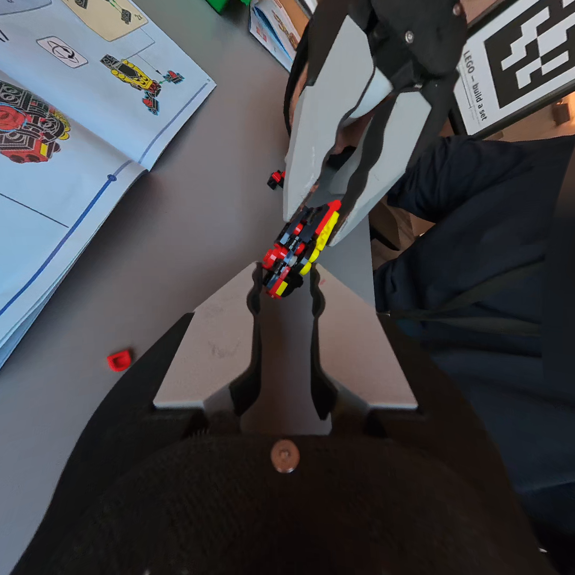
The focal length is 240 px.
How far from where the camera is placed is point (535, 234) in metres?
0.255

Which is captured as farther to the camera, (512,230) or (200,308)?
(512,230)

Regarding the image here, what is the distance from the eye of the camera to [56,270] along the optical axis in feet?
0.302

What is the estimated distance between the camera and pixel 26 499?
0.079 metres

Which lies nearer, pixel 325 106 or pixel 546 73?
pixel 325 106

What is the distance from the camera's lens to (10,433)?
81mm

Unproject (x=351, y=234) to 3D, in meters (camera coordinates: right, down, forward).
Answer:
(0.080, -0.065, 0.299)

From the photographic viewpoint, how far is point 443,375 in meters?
0.070

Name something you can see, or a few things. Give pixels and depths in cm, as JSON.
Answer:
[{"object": "black-and-white marker", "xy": [526, 59], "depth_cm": 51.0}]

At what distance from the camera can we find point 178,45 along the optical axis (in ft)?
0.647

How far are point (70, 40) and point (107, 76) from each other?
2.2 centimetres

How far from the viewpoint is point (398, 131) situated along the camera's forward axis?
0.447 feet

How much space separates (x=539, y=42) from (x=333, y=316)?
812 millimetres

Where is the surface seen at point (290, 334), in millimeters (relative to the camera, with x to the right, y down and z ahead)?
(2, 35, 178)

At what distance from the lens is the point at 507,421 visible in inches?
8.47

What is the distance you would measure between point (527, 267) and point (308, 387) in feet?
0.839

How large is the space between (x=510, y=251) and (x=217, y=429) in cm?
33.9

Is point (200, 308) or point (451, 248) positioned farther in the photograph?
point (451, 248)
